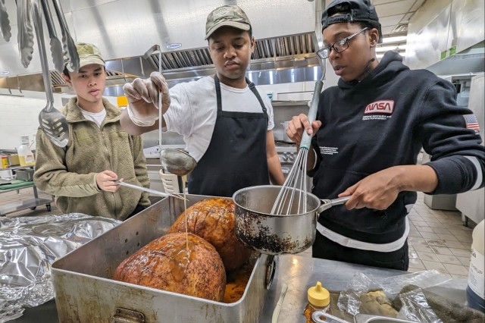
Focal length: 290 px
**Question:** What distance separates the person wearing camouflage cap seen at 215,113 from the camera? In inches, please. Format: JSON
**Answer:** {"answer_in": 48.4}

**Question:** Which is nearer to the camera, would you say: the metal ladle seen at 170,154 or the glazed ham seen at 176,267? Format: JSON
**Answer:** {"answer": "glazed ham"}

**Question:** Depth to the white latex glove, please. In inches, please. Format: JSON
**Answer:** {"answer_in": 35.4}

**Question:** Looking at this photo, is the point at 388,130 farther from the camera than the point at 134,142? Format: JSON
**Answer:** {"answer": false}

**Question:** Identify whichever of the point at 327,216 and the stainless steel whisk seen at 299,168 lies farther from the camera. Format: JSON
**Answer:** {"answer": "point at 327,216"}

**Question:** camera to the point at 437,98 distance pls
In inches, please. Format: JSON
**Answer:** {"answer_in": 34.7}

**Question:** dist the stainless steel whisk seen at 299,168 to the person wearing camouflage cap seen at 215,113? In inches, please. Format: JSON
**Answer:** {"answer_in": 19.6}

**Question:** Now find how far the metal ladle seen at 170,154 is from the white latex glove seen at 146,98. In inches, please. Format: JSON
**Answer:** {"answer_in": 8.4}

